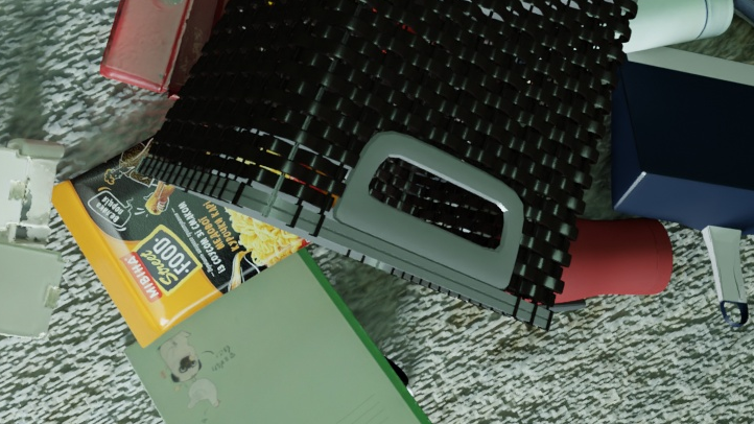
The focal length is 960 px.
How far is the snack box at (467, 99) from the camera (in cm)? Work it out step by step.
Opposite edges: (468, 46), (465, 159)
Real span parallel to the image plane ≈ 10.6 cm
Apparent span = √((468 - 465)² + (159 - 46)²) = 113 px
Depth = focal length × real span / apparent span = 960 × 10.6 / 113 = 90.1 cm
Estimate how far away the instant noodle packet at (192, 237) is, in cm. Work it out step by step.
Opposite edges: (127, 117), (234, 288)
Real span parallel to the image plane ≈ 17.9 cm
Apparent span = √((234 - 127)² + (288 - 117)²) = 202 px
Depth = focal length × real span / apparent span = 960 × 17.9 / 202 = 85.1 cm
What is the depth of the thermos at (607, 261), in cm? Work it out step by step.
Opposite edges: (562, 271), (672, 269)
Real span parallel to the image plane ≈ 10.7 cm
Apparent span = √((672 - 562)² + (271 - 269)²) = 110 px
Depth = focal length × real span / apparent span = 960 × 10.7 / 110 = 93.4 cm
